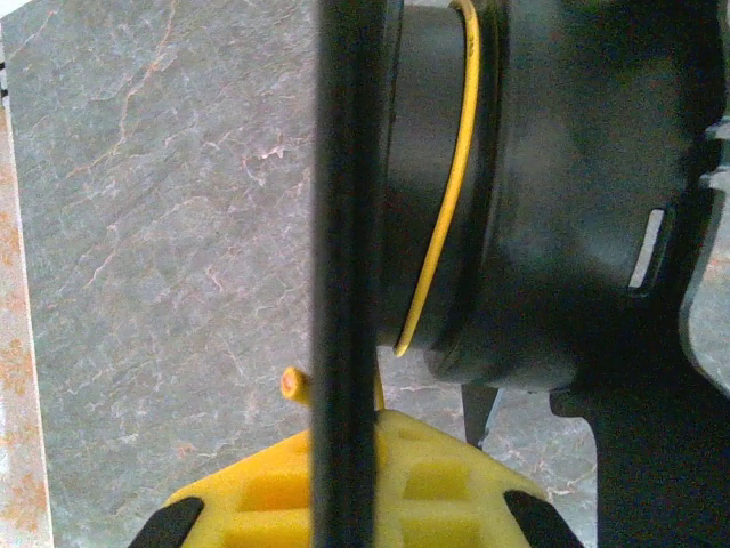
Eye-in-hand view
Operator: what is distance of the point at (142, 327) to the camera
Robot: 37.6 cm
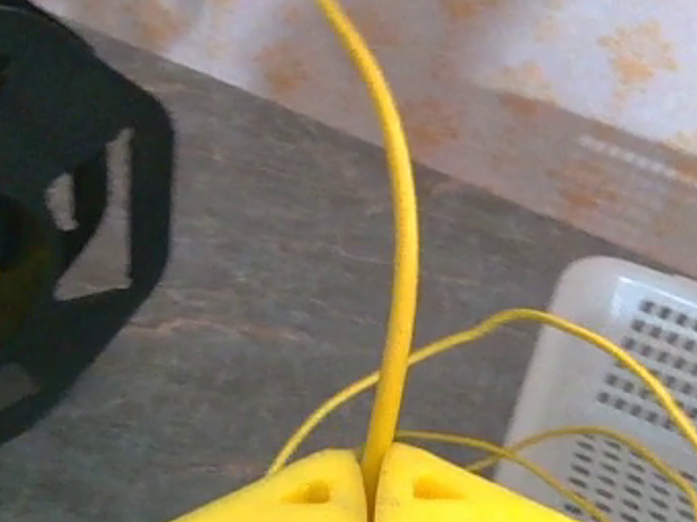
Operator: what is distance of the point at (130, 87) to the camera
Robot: 34.9 cm
